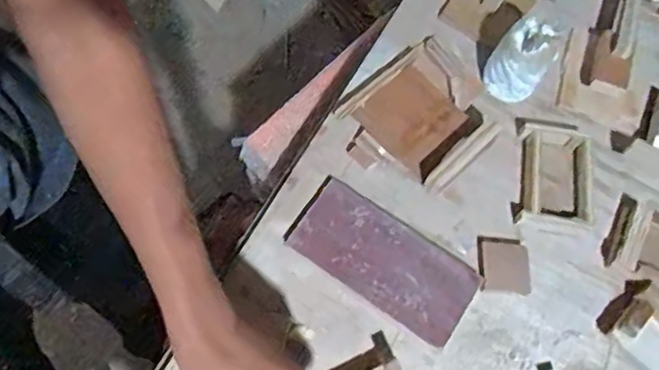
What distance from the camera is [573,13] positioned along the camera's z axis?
773 mm

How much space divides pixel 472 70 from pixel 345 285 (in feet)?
1.050

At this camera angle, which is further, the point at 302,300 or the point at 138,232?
the point at 302,300

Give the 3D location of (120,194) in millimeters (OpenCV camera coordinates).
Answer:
(-148, 6, 424)

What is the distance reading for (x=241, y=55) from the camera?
1715 mm

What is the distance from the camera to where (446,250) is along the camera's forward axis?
67.6 cm

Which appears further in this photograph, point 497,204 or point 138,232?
point 497,204

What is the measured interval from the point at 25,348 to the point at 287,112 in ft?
1.395

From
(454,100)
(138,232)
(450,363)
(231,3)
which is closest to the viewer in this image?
(138,232)

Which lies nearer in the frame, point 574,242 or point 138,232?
point 138,232

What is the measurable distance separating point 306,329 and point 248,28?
126.7 cm

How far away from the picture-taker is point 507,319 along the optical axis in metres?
0.656

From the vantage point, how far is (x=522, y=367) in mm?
638

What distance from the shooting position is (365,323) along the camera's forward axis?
2.123ft

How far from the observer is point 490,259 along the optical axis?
667 mm

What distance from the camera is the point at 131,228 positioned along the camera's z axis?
0.437 meters

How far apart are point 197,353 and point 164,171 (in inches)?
5.52

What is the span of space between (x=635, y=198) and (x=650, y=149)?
0.198ft

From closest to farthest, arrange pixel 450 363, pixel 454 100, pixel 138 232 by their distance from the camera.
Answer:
pixel 138 232 → pixel 450 363 → pixel 454 100

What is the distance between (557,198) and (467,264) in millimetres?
130

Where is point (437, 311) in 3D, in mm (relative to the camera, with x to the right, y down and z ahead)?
(109, 127, 628)

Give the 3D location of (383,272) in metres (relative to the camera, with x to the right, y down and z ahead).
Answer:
(0.056, 0.091, 0.643)

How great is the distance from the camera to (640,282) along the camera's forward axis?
64.7 cm
